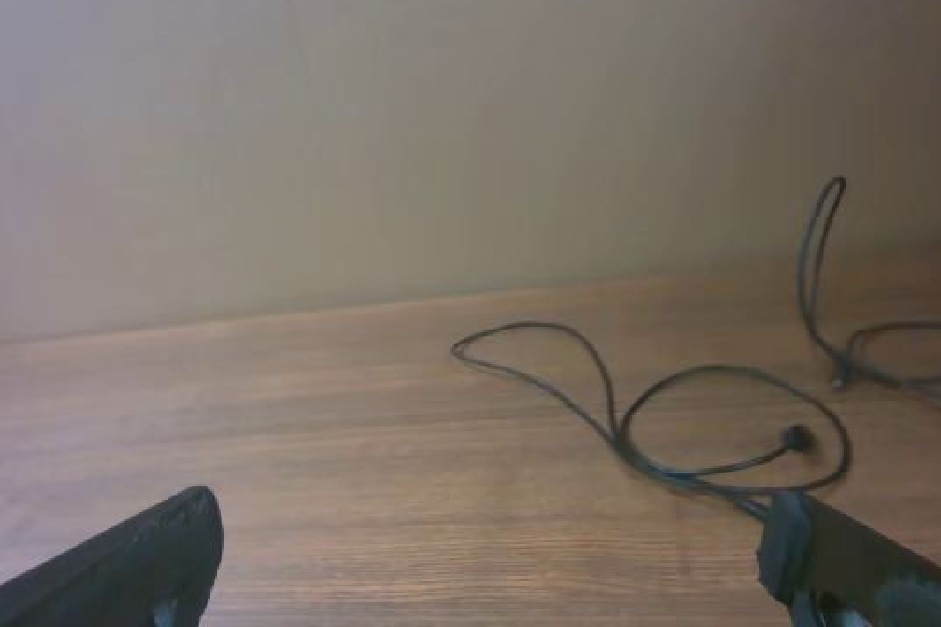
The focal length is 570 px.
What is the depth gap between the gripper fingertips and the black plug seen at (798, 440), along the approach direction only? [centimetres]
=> The black plug seen at (798, 440): 22 cm.
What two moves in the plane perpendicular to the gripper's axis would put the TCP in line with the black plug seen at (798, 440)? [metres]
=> In the tool frame, pointing the fingers straight at the black plug seen at (798, 440) calls for a shift of 0.18 m to the right and 0.15 m down.
